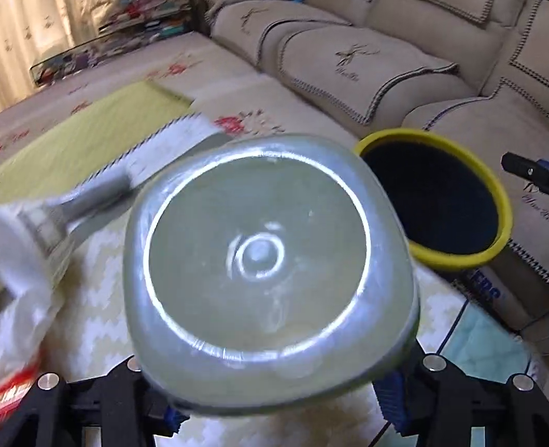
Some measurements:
### Please tell me the depth of pixel [462, 81] as seen from the camera. [cm] Roughly is fine.
About 108 centimeters from the camera.

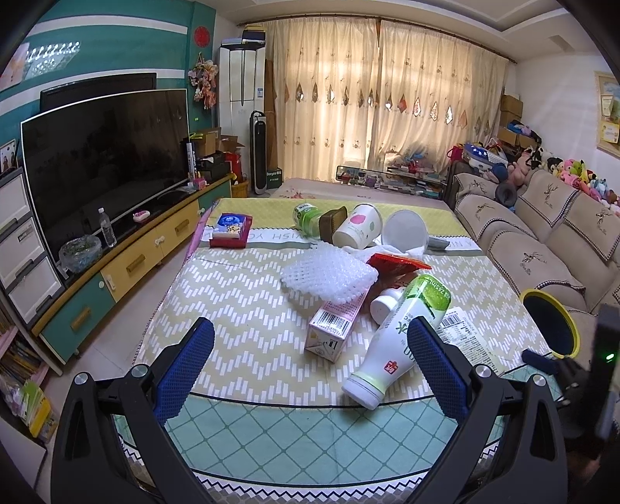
### Please tell me the depth of pixel [219, 105] as seen from the camera. [cm] Roughly is fine.
About 203 centimeters from the camera.

